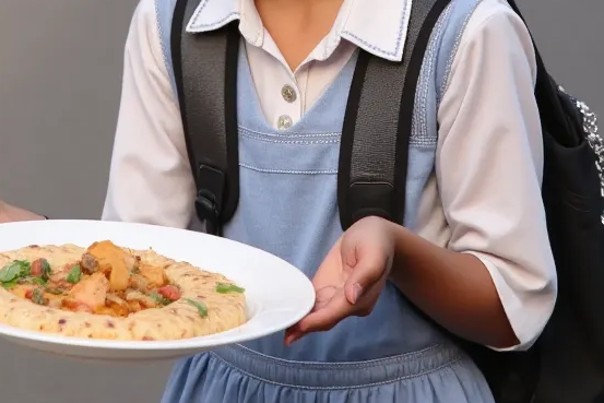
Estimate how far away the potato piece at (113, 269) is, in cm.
279.5
